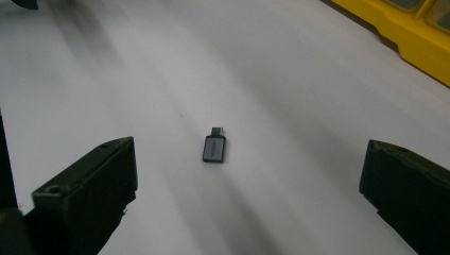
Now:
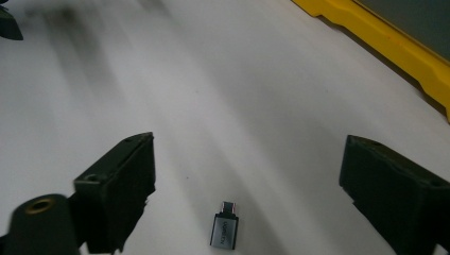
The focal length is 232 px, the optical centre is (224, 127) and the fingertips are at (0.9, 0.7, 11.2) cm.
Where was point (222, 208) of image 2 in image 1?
[211, 132]
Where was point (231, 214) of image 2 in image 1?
[219, 135]
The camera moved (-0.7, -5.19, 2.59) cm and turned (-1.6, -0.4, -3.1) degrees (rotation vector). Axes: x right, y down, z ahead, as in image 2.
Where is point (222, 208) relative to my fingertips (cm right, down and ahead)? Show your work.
Same point in image 1: (211, 132)
Lens distortion: small
Corrected for the turn = (211, 132) rotated by (1.6, 0.4, 3.1) degrees = (213, 125)
Shift in y = 125 − 208 = -83 px
Pixels from centre = 125 − 127 = -2 px
Depth = (focal length × move down − pixels from centre × move ahead) ÷ shift = (232 × (-5.19) − (-2) × 2.59) ÷ (-83) = (-1204.08 − (-5.18)) ÷ (-83) = -1198.9 ÷ (-83) = 14.4 cm
Right of the camera = (x − centre x) × depth ÷ focal length = (222 − 224) × 14.4 ÷ 232 = -0.1 cm
Down from the camera = (y − centre y) × depth ÷ focal length = (208 − 127) × 14.4 ÷ 232 = 5.0 cm
From the fingertips = (right, down, depth) − fingertips = (-0.1, 5.0, 14.4) − (0.9, 0.7, 11.2) = (-1.0, 4.3, 3.2) cm
Between the fingers? no
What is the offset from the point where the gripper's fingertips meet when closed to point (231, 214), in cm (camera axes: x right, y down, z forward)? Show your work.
Same point in image 1: (219, 135)
Lens distortion: small
Corrected for the turn = (219, 135) rotated by (1.6, 0.4, 3.1) degrees = (220, 128)
Shift in y = 128 − 214 = -86 px
Pixels from centre = 128 − 127 = 1 px
Depth = (focal length × move down − pixels from centre × move ahead) ÷ shift = (232 × (-5.19) − 1 × 2.59) ÷ (-86) = (-1204.08 − 2.59) ÷ (-86) = -1206.67 ÷ (-86) = 14.0 cm
Right of the camera = (x − centre x) × depth ÷ focal length = (231 − 224) × 14.0 ÷ 232 = 0.4 cm
Down from the camera = (y − centre y) × depth ÷ focal length = (214 − 127) × 14.0 ÷ 232 = 5.2 cm
From the fingertips = (right, down, depth) − fingertips = (0.4, 5.2, 14.0) − (0.9, 0.7, 11.2) = (-0.5, 4.5, 2.8) cm
Between the fingers? no
